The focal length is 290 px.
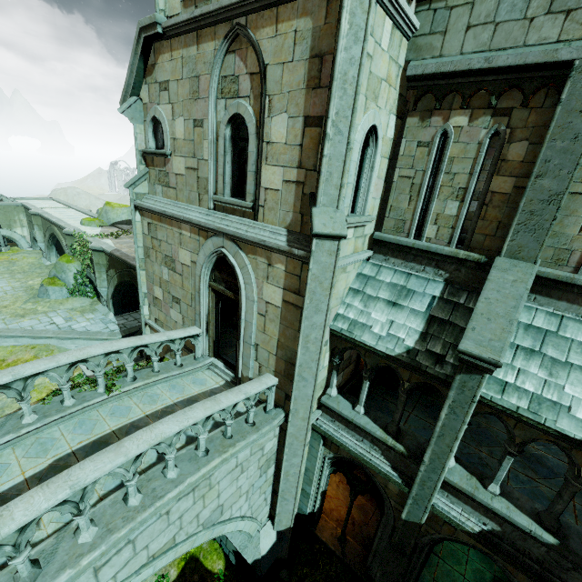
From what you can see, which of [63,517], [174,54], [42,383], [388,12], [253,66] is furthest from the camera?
[42,383]

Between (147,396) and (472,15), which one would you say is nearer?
(472,15)

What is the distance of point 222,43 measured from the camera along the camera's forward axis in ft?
21.0

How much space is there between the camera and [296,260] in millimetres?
6234

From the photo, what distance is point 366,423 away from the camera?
7.70 meters

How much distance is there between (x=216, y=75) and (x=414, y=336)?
7.55m

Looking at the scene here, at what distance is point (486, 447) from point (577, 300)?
5375mm

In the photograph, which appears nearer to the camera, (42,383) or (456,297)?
(456,297)

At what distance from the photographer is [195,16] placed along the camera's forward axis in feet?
21.5

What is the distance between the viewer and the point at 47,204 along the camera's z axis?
106 ft

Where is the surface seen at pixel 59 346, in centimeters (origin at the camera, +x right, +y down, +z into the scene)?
(-1456, 346, 1831)

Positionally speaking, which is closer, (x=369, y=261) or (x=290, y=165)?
(x=290, y=165)

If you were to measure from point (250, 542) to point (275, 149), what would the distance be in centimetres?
1078

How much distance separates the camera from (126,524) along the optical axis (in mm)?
4496

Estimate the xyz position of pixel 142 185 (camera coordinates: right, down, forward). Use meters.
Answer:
(-4.98, -3.52, 9.75)

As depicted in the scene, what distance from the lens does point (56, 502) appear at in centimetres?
365

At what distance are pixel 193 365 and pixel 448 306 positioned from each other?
721cm

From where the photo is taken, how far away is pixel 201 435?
5656 mm

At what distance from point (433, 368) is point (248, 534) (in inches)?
288

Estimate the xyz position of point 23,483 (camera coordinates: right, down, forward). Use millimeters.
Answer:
(-4738, 3403, 5148)

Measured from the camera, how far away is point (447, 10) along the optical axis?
5.68 meters

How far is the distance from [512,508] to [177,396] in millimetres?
7983

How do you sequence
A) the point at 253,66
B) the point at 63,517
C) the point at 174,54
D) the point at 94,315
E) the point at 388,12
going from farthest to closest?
the point at 94,315, the point at 174,54, the point at 253,66, the point at 388,12, the point at 63,517
